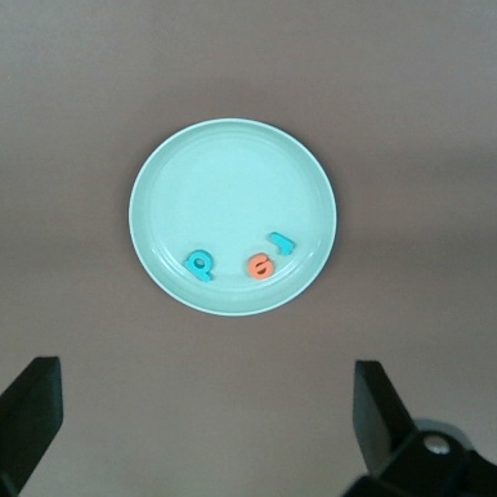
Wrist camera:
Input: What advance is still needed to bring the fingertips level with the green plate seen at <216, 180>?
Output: 0.328 m.
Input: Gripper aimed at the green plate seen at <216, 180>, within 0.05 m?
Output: Yes.
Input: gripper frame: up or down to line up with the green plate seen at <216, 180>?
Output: Up.
